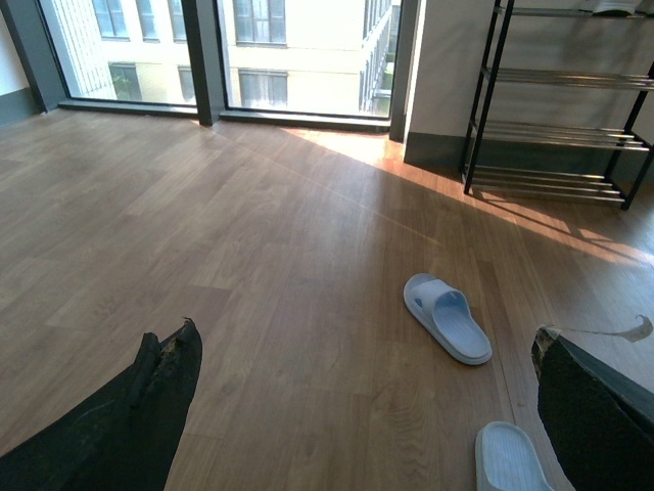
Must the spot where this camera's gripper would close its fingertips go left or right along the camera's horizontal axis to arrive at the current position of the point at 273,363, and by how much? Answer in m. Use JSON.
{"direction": "left", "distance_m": 0.105}

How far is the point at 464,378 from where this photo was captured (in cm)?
71.4

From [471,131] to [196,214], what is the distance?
101.9 centimetres

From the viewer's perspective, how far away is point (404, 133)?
5.785 feet

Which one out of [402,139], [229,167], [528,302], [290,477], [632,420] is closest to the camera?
[632,420]

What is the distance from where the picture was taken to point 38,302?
0.852 m

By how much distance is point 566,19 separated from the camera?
1301 mm

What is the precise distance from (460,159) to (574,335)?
0.923m

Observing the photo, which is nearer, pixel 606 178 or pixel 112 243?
pixel 112 243

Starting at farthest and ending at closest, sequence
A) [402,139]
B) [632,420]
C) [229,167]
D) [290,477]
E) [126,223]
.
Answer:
[402,139]
[229,167]
[126,223]
[290,477]
[632,420]

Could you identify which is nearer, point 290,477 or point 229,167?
point 290,477

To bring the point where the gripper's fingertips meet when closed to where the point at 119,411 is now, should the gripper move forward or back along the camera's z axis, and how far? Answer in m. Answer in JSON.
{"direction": "back", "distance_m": 0.033}

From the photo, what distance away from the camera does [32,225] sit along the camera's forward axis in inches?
43.32

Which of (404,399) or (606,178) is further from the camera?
(606,178)

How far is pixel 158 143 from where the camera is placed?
164.9cm

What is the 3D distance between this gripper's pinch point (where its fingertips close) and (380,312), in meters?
0.751

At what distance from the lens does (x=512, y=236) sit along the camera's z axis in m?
1.125

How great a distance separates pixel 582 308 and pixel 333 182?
2.632 ft

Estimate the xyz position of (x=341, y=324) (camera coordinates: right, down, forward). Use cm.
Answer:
(2.9, 14.6, 81.0)

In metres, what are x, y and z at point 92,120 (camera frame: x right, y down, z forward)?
(-1.096, -0.611, 1.890)

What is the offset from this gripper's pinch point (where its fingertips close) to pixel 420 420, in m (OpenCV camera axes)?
(0.140, 0.248, 0.544)

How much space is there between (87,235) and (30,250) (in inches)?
5.10

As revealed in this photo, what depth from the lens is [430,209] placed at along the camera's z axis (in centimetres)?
123.6

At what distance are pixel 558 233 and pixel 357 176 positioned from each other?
647 mm

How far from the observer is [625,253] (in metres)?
1.064

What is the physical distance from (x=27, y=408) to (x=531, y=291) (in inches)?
39.22

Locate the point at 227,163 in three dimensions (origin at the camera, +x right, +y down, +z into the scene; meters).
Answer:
(-0.364, -0.320, 1.489)
